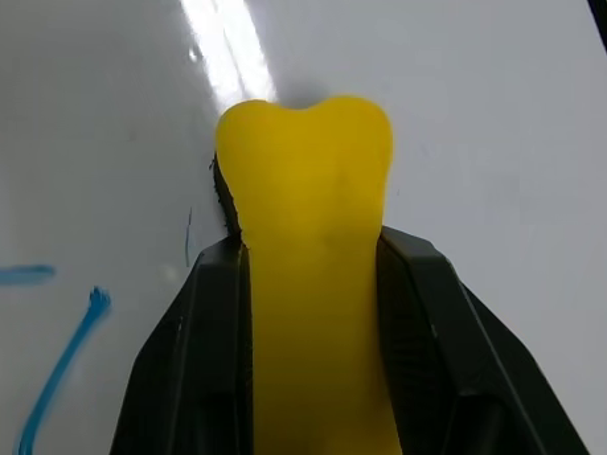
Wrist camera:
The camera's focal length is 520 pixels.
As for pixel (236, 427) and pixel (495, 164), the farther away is pixel (495, 164).
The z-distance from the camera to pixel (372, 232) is 9.3 cm.
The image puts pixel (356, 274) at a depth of 9.2 cm.
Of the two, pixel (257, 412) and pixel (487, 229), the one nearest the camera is pixel (257, 412).
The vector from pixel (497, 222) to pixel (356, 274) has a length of 5.0 cm.
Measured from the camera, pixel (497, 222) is 12.5 cm away.
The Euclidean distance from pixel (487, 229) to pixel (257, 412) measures 6.9 cm.
